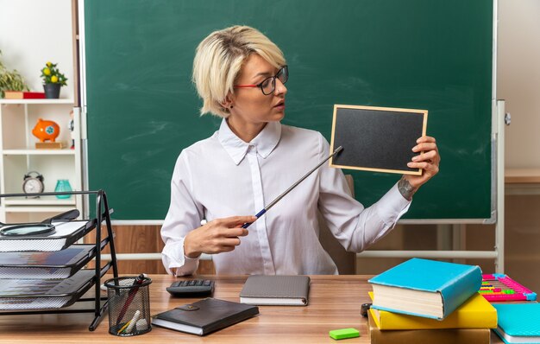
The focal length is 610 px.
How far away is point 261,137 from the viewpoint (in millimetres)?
1933

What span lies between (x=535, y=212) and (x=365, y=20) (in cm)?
123

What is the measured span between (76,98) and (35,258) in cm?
188

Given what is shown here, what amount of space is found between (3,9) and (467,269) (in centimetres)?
411

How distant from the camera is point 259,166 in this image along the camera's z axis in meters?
1.92

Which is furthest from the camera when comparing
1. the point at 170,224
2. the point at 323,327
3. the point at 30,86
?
the point at 30,86

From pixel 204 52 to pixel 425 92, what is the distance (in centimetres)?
95

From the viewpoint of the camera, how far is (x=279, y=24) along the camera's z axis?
94.4 inches

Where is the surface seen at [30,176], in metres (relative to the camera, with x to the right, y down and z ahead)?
(-1.67, 0.03, 4.27)

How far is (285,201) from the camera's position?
189 centimetres

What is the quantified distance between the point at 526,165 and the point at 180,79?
1782mm

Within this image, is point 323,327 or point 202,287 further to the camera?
point 202,287

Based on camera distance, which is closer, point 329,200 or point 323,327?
point 323,327

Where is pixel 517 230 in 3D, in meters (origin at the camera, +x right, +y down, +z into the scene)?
(1.15, 0.27, 2.86)

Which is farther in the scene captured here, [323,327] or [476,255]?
[476,255]

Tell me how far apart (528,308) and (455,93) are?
132cm

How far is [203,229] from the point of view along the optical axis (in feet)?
5.28

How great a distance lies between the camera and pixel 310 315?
52.2 inches

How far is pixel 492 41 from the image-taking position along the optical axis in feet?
7.80

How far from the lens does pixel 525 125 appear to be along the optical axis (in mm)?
3039

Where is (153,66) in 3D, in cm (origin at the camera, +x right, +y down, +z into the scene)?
(-46, -42, 244)

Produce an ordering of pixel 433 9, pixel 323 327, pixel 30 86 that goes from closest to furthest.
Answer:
pixel 323 327, pixel 433 9, pixel 30 86

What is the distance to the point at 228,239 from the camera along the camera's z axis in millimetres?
1569
